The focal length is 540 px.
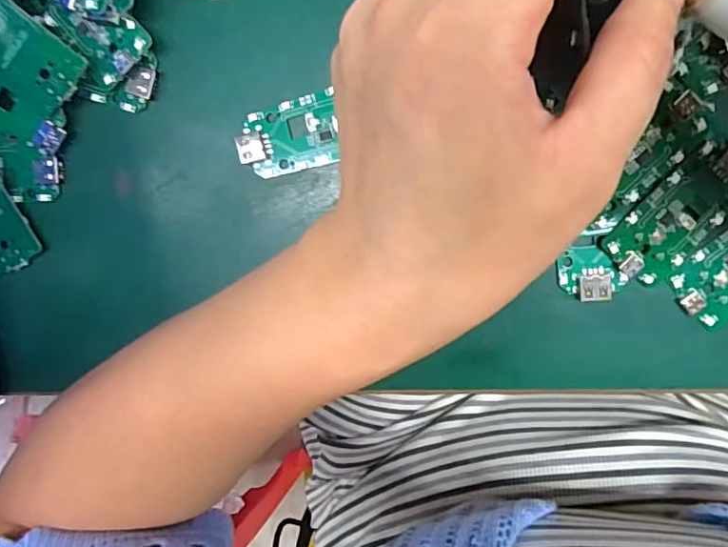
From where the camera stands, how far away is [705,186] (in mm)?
206

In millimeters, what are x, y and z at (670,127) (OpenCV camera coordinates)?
(118, -56, 198)

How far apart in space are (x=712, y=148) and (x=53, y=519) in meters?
0.280

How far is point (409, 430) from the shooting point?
35.9 cm

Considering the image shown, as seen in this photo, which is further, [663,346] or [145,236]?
[145,236]

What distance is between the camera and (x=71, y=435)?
193mm

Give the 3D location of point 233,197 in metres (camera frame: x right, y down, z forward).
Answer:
(-0.059, -0.035, 0.246)

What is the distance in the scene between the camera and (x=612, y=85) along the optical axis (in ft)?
0.368

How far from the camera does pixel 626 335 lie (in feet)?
0.740

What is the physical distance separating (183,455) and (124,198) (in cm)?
13.0

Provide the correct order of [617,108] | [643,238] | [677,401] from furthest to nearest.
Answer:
[677,401] > [643,238] > [617,108]

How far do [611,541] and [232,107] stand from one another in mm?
252

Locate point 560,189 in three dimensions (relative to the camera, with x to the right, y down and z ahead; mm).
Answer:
(42, -18, 112)

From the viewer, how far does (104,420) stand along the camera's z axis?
0.187 meters

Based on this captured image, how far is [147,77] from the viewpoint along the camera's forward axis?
23.6 cm

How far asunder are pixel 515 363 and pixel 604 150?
14.0cm

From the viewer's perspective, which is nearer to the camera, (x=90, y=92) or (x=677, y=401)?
(x=90, y=92)

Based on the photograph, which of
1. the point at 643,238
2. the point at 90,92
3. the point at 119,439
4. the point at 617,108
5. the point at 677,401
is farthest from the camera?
the point at 677,401

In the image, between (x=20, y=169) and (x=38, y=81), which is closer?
(x=38, y=81)

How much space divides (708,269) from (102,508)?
249mm

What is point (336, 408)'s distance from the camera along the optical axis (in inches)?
14.77

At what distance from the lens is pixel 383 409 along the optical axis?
36.3cm

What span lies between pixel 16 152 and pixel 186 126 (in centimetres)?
7.9
